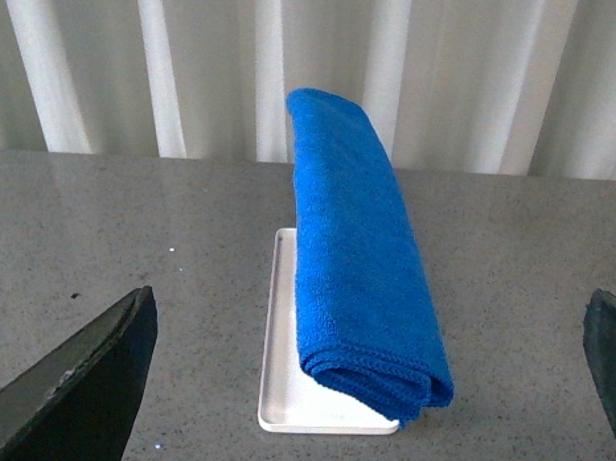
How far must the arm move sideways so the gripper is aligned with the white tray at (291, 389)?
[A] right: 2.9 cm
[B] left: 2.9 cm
B
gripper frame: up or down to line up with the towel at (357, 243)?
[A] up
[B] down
B
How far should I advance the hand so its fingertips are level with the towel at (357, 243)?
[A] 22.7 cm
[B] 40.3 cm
A
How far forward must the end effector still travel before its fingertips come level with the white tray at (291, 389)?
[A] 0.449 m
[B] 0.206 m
B
